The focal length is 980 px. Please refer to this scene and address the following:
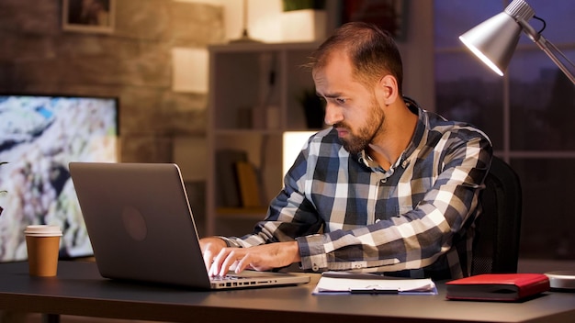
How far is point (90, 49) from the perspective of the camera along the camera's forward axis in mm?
4406

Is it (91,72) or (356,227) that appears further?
(91,72)

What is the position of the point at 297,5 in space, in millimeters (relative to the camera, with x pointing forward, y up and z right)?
(4504, 721, 44)

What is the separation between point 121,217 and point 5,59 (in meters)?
2.41

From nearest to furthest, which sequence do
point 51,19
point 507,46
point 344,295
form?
1. point 344,295
2. point 507,46
3. point 51,19

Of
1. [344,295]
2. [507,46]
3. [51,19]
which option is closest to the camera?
[344,295]

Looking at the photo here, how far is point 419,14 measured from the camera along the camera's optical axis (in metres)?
4.36

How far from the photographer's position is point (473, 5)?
166 inches

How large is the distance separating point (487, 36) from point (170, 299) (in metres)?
0.89

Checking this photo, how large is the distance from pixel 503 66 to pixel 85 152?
2.45 meters

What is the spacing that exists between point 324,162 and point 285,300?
0.87m

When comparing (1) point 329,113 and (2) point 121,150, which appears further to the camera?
(2) point 121,150

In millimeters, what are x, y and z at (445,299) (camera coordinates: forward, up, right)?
(1633, -231, 264)

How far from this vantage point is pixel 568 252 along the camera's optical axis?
13.2 ft

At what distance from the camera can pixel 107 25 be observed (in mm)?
4453

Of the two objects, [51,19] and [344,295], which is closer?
[344,295]

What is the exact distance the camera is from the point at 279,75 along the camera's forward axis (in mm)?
4590

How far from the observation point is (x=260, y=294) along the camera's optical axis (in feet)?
5.66

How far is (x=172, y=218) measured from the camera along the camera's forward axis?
1741mm

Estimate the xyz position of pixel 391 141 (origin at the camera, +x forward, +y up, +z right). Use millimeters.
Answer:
(2355, 48, 251)

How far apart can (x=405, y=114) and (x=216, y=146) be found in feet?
7.38

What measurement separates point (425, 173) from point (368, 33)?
362mm

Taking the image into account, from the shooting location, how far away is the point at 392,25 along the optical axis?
4324mm
